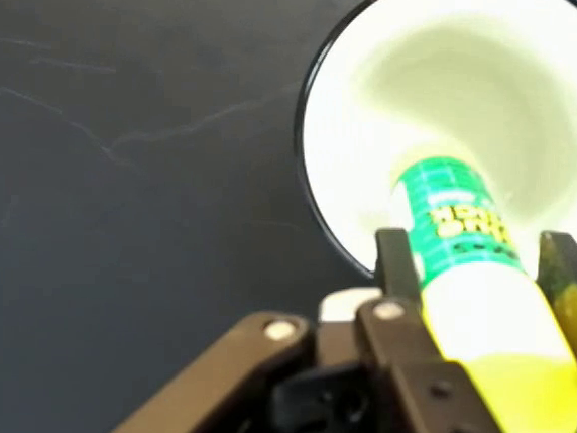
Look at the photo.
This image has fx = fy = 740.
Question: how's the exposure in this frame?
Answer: overexposed in the bright areas

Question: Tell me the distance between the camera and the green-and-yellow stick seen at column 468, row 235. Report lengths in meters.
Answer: 0.157 m

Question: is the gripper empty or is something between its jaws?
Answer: something's between its jaws

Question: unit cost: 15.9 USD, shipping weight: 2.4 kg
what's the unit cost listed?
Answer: The unit cost is 15.9 USD.

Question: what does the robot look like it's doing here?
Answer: moving a glue stick at a bowl or cup

